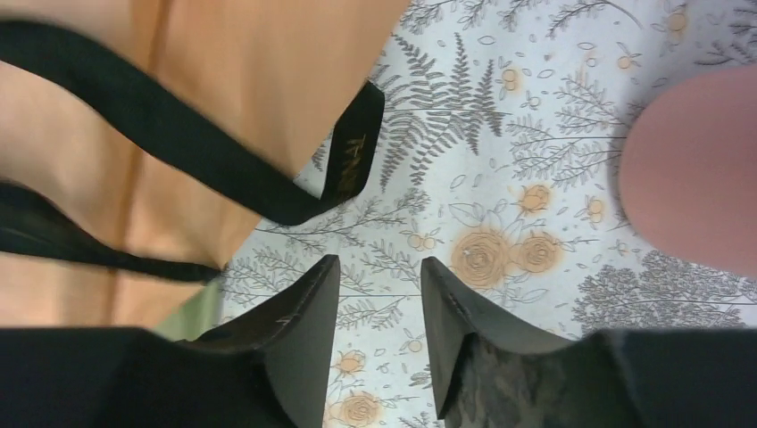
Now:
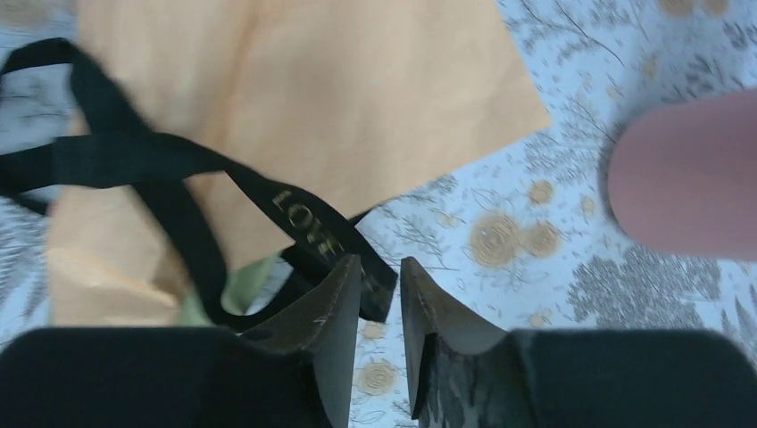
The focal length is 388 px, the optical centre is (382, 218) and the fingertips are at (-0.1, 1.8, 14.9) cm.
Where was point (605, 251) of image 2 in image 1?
[619, 258]
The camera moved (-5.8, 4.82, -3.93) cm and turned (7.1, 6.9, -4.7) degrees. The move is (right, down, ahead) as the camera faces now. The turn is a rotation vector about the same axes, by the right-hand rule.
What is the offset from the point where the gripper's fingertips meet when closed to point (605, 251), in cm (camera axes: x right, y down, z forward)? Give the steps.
In image 1: (619, 258)
Lens distortion: small
Without the rotation = (619, 258) rotated by (-7.1, -6.9, 4.7) degrees = (558, 320)
Shift in y = 320 - 251 = 69 px
Pixels from centre = 320 - 218 = 102 px
Depth = (focal length × move down - pixels from centre × move ahead) / shift = (388 × 4.82 - 102 × (-3.93)) / 69 = (1870.16 - (-400.86)) / 69 = 2271.02 / 69 = 32.9 cm
Right of the camera ≈ 19.2 cm
Down from the camera ≈ 2.8 cm
Offset = (right, down, depth) - fingertips = (19.2, 2.8, 32.9) - (-0.1, 1.8, 14.9) = (19.3, 1.0, 18.0) cm
Between the fingers? no
